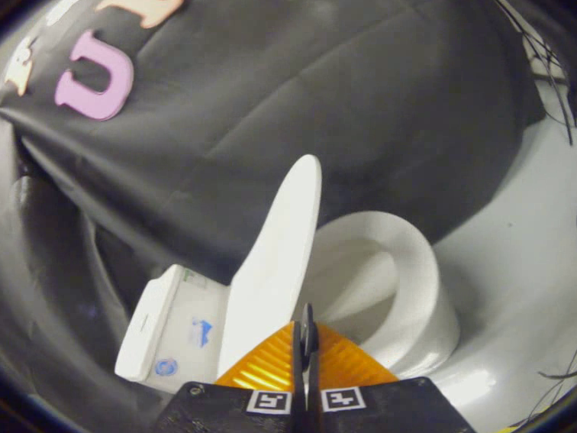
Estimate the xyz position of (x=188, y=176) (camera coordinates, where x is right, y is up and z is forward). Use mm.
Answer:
(-229, 102, 519)

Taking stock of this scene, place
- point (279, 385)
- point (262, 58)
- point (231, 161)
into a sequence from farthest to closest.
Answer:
point (231, 161) > point (262, 58) > point (279, 385)

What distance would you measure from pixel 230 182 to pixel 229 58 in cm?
29.9

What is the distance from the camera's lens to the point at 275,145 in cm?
45.3

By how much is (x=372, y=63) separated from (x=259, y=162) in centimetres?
30.9

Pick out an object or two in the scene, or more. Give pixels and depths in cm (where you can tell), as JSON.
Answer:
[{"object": "pale glossy floor", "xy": [523, 301]}, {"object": "tank", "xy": [172, 324], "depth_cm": 37.6}]

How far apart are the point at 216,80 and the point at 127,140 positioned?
0.933ft

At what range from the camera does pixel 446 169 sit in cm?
42.3

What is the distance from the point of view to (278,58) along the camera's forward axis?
342 mm

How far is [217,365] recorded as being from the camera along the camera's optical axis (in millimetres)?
361

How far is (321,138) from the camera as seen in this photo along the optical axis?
0.432 m

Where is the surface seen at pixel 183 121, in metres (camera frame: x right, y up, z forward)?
(-0.221, 0.221, 0.439)

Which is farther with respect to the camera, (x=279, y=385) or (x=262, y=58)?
(x=262, y=58)

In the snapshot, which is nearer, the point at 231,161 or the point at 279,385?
the point at 279,385

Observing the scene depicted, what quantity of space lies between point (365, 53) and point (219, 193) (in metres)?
0.446

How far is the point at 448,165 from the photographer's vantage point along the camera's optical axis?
1.370 ft

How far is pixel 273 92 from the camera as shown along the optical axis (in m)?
0.386

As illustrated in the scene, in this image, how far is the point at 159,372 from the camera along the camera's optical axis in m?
0.282
